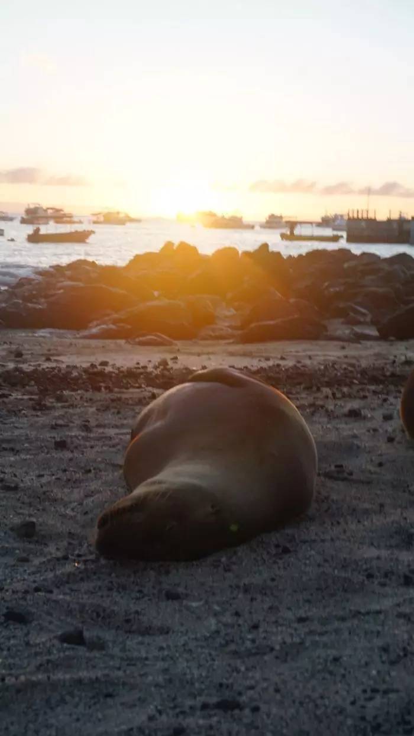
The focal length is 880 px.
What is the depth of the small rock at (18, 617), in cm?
320.1
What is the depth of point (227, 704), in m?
2.623
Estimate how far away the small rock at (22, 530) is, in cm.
416.4
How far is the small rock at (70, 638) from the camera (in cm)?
303.5
